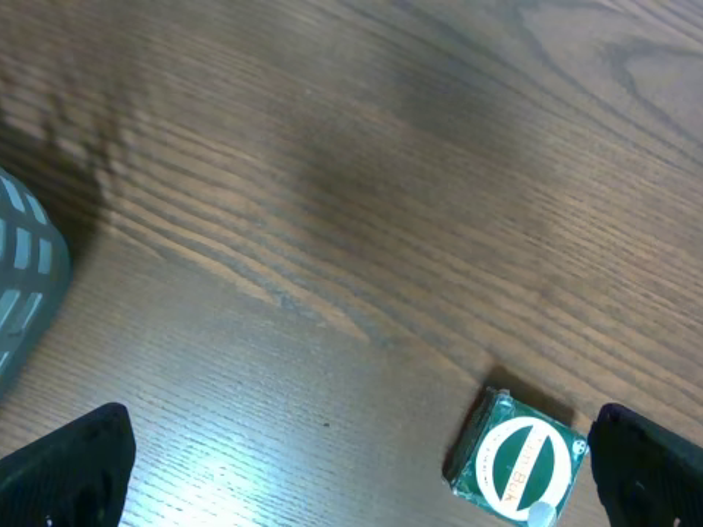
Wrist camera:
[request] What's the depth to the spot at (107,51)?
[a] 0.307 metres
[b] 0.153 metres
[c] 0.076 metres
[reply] a
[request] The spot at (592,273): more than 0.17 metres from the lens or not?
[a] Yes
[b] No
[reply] a
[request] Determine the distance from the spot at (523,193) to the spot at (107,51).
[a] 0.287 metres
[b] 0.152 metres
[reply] a
